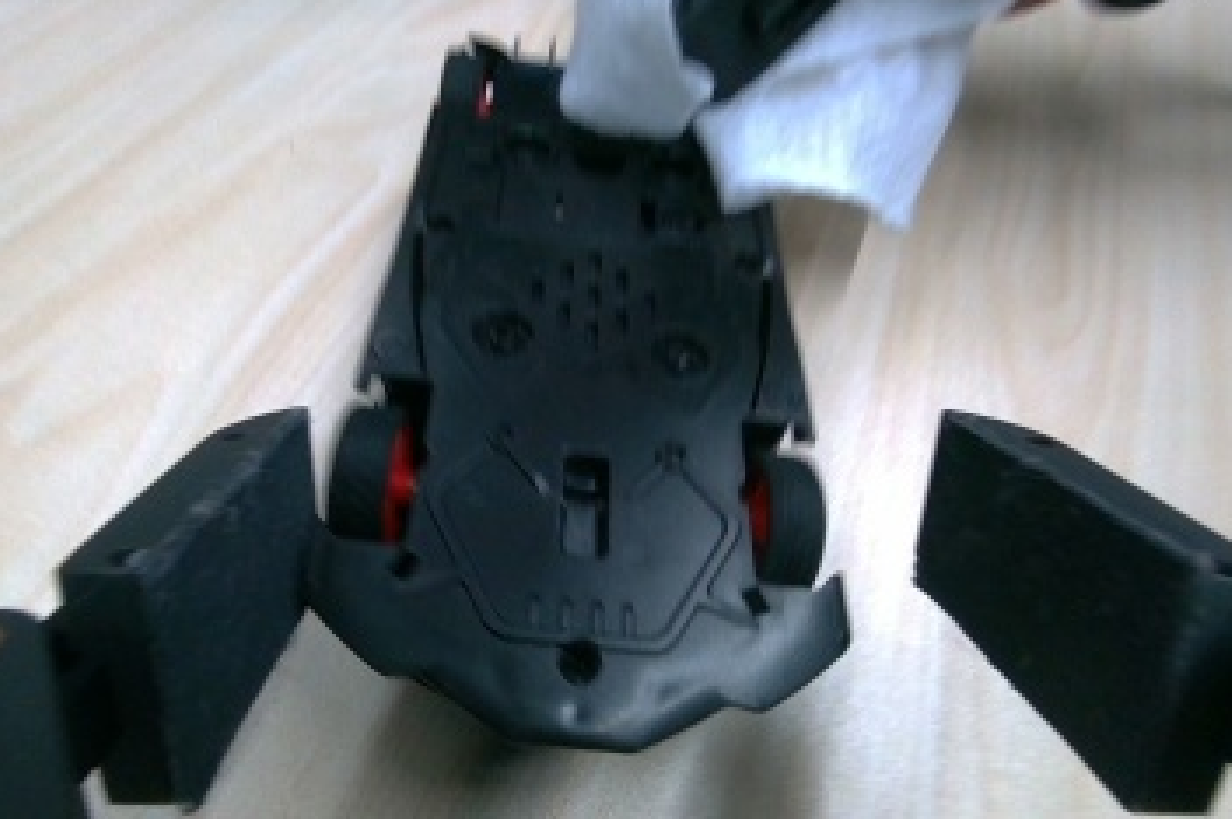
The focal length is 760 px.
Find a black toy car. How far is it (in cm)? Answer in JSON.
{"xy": [565, 561], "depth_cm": 8.2}
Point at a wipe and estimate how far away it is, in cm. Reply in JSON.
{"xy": [834, 124], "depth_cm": 13.3}
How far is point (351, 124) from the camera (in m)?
0.196
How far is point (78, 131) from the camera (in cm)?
18.7
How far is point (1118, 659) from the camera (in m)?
0.066
